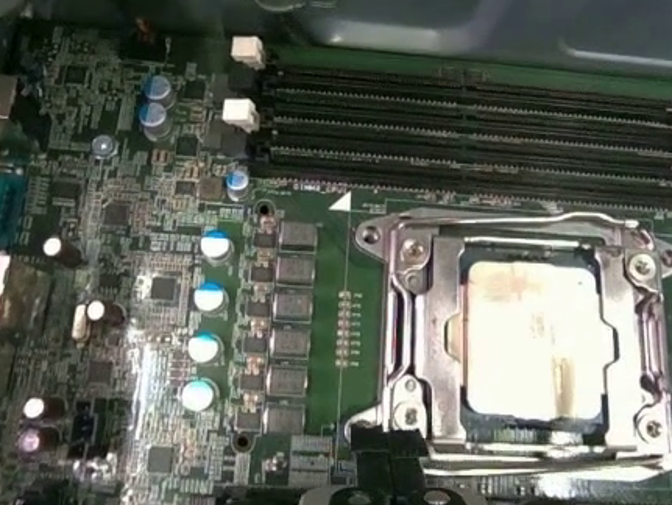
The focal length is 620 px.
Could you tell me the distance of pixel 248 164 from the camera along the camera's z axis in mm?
182

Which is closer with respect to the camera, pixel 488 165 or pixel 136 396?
pixel 136 396

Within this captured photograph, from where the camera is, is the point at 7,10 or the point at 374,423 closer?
the point at 7,10

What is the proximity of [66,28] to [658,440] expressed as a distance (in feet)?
0.720

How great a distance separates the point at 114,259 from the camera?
182mm

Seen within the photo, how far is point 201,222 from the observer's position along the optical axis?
186 millimetres

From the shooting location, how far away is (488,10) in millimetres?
183

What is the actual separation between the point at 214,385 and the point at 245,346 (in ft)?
0.044

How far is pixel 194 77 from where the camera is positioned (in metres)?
0.196

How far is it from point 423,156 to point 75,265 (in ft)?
0.358

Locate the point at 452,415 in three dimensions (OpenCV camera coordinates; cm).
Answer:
(3.2, 4.5, 17.1)

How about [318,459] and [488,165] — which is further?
[488,165]

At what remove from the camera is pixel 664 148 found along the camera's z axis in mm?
197

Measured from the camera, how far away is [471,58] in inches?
8.05

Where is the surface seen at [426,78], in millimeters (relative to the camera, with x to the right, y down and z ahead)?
(29, -56, 196)

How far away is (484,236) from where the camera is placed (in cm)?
18.4

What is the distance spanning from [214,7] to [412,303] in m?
0.108

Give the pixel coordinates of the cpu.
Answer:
[538, 339]
